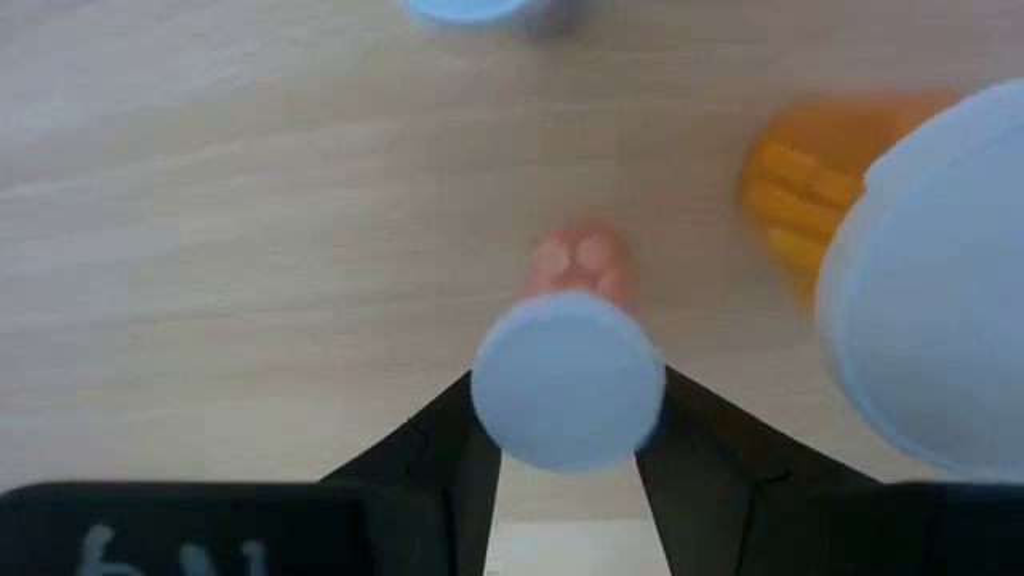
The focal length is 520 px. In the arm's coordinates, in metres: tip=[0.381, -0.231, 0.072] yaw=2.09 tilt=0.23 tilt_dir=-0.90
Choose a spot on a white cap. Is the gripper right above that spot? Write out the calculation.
White cap: at (567, 367)
Where the gripper would land: (578, 301)
Offset right in the picture ≈ 0.005 m, ignoring height (the point only appears left of the landing spot because of the viewpoint)
Offset up in the picture ≈ 0.023 m, ignoring height (the point only appears below the landing spot because of the viewpoint)
Picture right, in the arm's axes = (cos(yaw), sin(yaw)) = (cos(2.09), sin(2.09)) = (-0.496, 0.868)
Picture up, in the arm's axes = (-sin(yaw), cos(yaw)) = (-0.868, -0.496)
Move = offset right * picture right + offset up * picture up = 0.005 * (-0.496, 0.868) + 0.023 * (-0.868, -0.496) = (-0.022, -0.007) m
Goal = tip + move = (0.381, -0.231) + (-0.022, -0.007) = (0.359, -0.238) m
Distance to move = sqrt((-0.022)^2 + (-0.007)^2) = 0.023 m
Lined up (within 0.02 m)? 0.023 >= 0.02, so no
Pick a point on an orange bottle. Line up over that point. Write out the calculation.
Orange bottle: at (816, 151)
Where the gripper would land: (578, 301)
Offset right in the picture ≈ 0.048 m
Offset up in the picture ≈ 0.045 m
Picture right, in the arm's axes = (cos(yaw), sin(yaw)) = (cos(2.09), sin(2.09)) = (-0.496, 0.868)
Picture up, in the arm's axes = (-sin(yaw), cos(yaw)) = (-0.868, -0.496)
Move = offset right * picture right + offset up * picture up = 0.048 * (-0.496, 0.868) + 0.045 * (-0.868, -0.496) = (-0.063, 0.019) m
Goal = tip + move = (0.381, -0.231) + (-0.063, 0.019) = (0.318, -0.212) m
Distance to move = sqrt((-0.063)^2 + 0.019^2) = 0.066 m
Lined up to begin with (within 0.02 m)? 0.066 >= 0.02, so no
